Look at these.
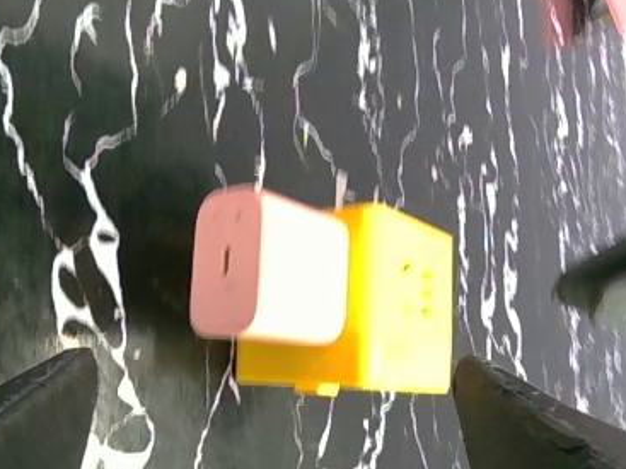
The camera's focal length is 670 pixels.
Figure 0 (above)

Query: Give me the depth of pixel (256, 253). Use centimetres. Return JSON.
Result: {"estimate_cm": 18.2}
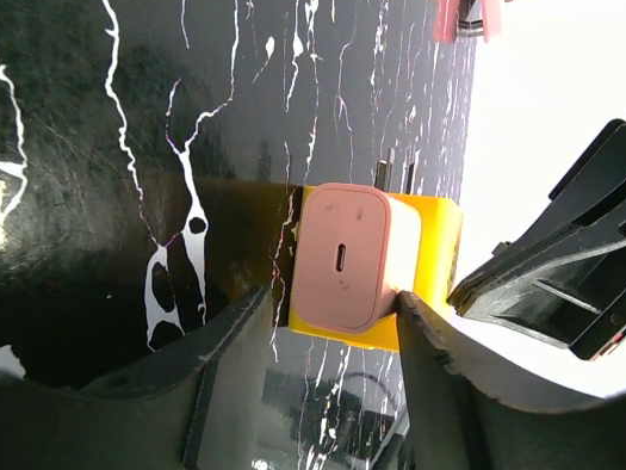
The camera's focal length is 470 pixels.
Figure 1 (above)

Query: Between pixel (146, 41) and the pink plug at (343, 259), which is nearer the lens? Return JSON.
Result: {"estimate": "pixel (146, 41)"}
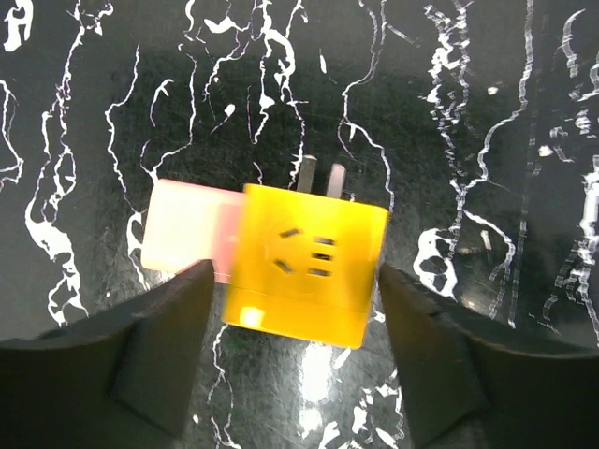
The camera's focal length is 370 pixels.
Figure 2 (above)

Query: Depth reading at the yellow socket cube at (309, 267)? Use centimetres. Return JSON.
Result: {"estimate_cm": 14.9}
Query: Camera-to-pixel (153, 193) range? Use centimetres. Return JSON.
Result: {"estimate_cm": 15.5}
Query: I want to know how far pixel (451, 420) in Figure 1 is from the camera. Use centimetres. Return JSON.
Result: {"estimate_cm": 7.6}
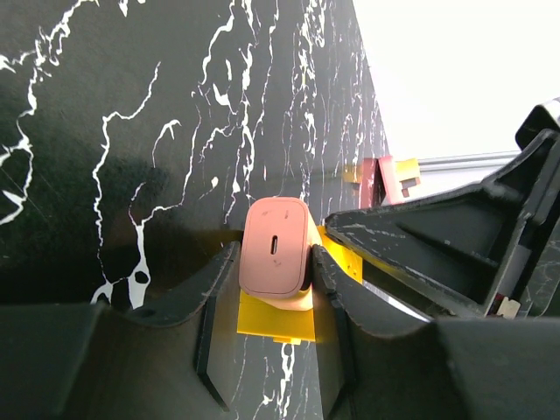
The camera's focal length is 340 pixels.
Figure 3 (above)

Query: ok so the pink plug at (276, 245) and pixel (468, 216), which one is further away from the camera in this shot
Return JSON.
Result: {"estimate": "pixel (468, 216)"}
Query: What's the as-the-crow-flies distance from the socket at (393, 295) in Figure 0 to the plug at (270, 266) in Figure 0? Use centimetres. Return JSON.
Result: {"estimate_cm": 5.3}
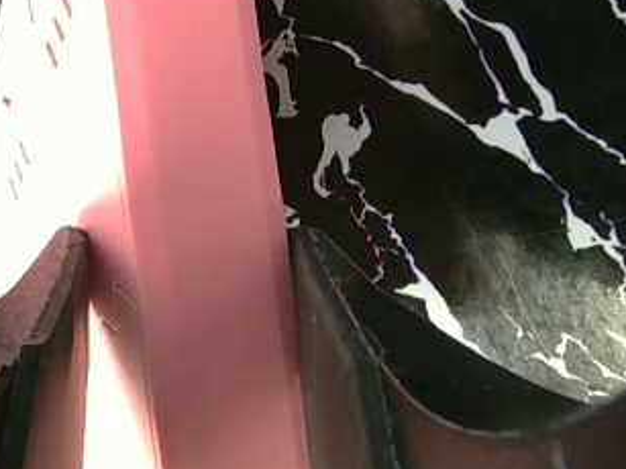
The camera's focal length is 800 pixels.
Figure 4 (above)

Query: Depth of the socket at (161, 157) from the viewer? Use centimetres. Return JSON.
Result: {"estimate_cm": 12.4}
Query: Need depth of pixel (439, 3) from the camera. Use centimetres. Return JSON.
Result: {"estimate_cm": 13.5}
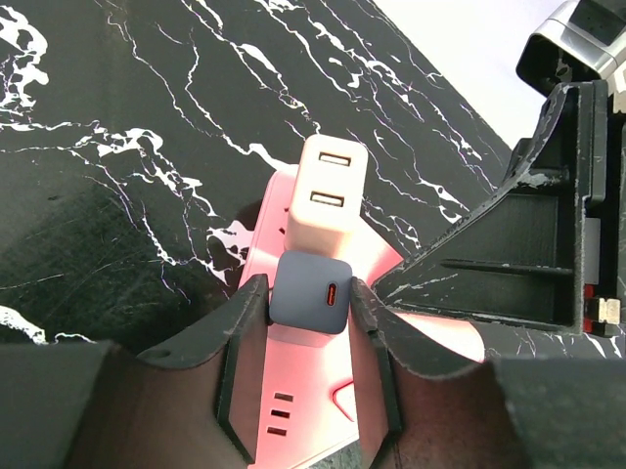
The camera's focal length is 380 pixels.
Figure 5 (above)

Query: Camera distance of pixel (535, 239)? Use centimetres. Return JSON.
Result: {"estimate_cm": 15.8}
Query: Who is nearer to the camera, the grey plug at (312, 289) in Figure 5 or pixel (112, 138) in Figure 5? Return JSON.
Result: {"estimate": "grey plug at (312, 289) in Figure 5"}
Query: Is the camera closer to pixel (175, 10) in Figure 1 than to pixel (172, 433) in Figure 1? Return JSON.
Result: {"estimate": false}
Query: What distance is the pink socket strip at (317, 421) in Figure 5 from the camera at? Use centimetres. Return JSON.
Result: {"estimate_cm": 15.1}
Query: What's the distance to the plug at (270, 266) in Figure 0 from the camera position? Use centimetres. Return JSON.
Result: {"estimate_cm": 18.4}
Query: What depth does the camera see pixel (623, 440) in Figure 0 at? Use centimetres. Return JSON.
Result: {"estimate_cm": 9.4}
